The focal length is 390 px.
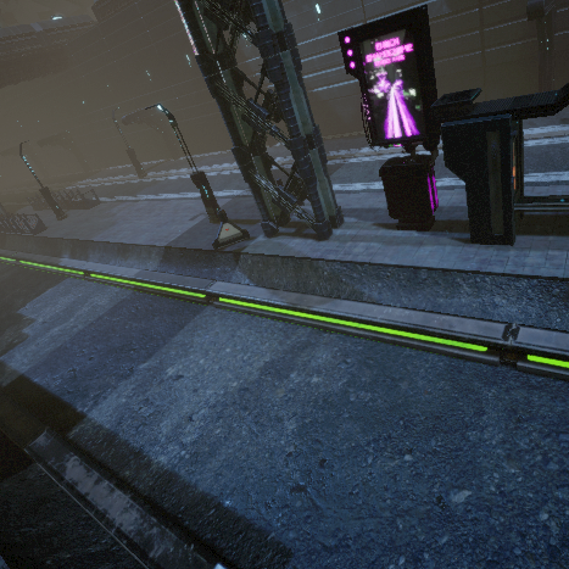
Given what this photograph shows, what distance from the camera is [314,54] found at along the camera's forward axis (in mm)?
23660

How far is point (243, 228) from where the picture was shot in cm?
1726

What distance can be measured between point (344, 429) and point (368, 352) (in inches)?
90.4

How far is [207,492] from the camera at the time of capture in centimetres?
855

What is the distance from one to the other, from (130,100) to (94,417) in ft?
110

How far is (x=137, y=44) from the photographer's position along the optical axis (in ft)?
104

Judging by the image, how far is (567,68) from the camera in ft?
56.2

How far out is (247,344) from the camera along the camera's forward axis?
12225mm

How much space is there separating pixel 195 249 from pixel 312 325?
7.60 metres

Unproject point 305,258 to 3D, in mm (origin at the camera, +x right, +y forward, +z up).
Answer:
(750, 13341, 907)

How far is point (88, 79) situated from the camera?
125 ft

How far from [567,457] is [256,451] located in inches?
238

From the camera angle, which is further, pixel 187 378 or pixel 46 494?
pixel 187 378

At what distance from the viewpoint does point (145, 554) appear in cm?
715

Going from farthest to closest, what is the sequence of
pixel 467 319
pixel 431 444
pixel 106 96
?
pixel 106 96 > pixel 467 319 > pixel 431 444

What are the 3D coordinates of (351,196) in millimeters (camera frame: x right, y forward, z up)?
(2908, 16365, 3783)

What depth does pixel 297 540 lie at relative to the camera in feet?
23.5

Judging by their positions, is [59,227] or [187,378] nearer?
[187,378]

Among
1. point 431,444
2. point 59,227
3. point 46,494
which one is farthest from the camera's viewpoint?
point 59,227

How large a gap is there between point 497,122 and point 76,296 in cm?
1920

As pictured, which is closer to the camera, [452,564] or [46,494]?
[452,564]

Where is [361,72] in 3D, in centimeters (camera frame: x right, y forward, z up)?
(215, 1041, 589)

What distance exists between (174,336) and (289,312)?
4300 millimetres
